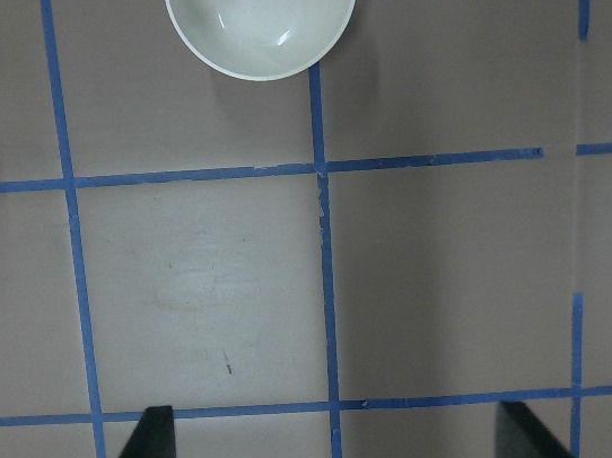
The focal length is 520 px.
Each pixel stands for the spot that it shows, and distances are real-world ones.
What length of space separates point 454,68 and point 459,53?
0.044 feet

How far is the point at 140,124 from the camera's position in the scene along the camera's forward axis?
0.484 metres

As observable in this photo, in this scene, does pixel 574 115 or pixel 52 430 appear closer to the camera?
pixel 574 115

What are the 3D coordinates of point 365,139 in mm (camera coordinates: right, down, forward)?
(55, -83, 488)

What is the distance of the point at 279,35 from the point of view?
1.548ft

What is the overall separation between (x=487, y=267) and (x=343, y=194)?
15.5cm

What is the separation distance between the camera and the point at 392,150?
490mm

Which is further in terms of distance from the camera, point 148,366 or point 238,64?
point 148,366

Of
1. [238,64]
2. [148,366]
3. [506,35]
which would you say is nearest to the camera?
[238,64]

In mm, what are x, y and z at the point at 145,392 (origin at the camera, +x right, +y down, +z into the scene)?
(-161, 164, 522)

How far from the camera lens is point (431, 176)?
1.619 ft

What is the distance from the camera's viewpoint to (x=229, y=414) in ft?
1.727

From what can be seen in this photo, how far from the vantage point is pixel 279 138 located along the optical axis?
0.488m

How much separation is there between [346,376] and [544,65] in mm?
346

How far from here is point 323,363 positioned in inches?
20.46

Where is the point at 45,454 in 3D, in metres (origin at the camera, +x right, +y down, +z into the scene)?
(-0.267, 0.232, 0.530)

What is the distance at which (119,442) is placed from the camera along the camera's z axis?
52.9cm

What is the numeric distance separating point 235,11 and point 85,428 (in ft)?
1.421

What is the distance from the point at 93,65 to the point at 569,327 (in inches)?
20.33

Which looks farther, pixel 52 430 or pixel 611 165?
pixel 52 430

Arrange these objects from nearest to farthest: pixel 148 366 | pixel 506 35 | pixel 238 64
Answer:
pixel 238 64, pixel 506 35, pixel 148 366

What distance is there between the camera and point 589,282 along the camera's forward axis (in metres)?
0.511
